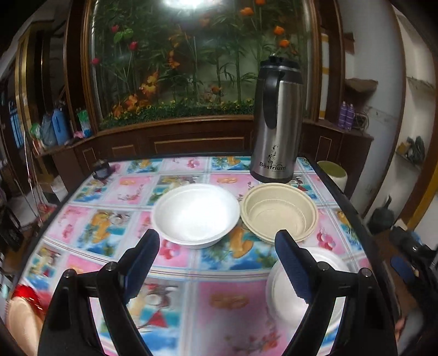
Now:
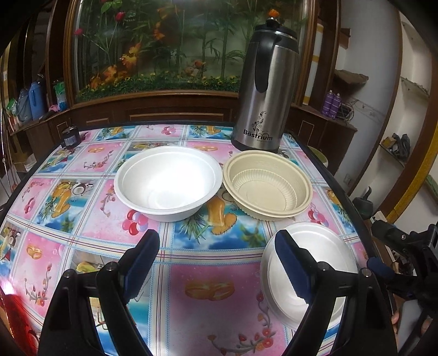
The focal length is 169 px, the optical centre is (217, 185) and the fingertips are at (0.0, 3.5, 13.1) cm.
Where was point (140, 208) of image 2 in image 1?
[174, 240]
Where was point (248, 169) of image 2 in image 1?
[263, 200]
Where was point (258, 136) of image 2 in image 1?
[272, 167]
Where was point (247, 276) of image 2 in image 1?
[260, 290]
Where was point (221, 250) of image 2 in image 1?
[240, 271]
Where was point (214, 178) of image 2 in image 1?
[234, 213]
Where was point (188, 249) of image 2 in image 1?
[212, 270]
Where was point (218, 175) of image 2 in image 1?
[237, 209]
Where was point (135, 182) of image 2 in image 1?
[168, 217]
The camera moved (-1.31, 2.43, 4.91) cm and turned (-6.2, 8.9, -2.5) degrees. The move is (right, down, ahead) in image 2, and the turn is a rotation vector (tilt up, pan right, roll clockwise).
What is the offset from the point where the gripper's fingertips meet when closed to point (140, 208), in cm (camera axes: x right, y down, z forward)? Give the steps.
Match in image 1: (174, 240)
Lens distortion: too large to triangulate
Depth by eye: about 16.0 cm
Right of the camera: about -7.9 cm
Down from the camera: about 2.3 cm
From the fingertips = (right, down, depth) - fingertips = (-7.9, 2.3, 16.0) - (0.0, 3.5, 13.1) = (-7.9, -1.2, 2.9) cm
Is that point where the fingertips would close? no
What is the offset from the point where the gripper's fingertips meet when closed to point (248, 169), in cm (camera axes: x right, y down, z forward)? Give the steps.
Match in image 1: (263, 200)
Lens distortion: too large to triangulate
Depth by eye: about 29.1 cm
Right of the camera: about 5.5 cm
Down from the camera: about -2.9 cm
From the fingertips = (right, down, depth) - fingertips = (5.5, -2.9, 29.1) - (0.0, 3.5, 13.1) = (5.5, -6.4, 16.0) cm
Is that point where the fingertips would close? no
